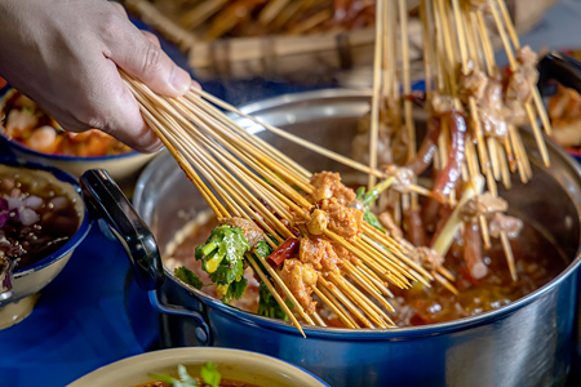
Between the black pot handle at (124,226) and the bundle of bamboo skewers at (276,186), how far is it in inches? Leave out the unit.
Answer:
4.5
Quick one: depth of the bundle of bamboo skewers at (276,186) in inches? Leave out the unit.
Answer:
22.0
What's the end-to-end length of the cooked meat piece at (300,283) in inches? Leave out the unit.
Answer:
1.5
How wide does the hand have to open to take the cooked meat piece at (300,283) in inches? Leave out the unit.
Answer:
0.8
Before I do anything, I need to know how wide the bundle of bamboo skewers at (276,186) is. Answer in inches. Leave out the unit.
Answer:
3.8
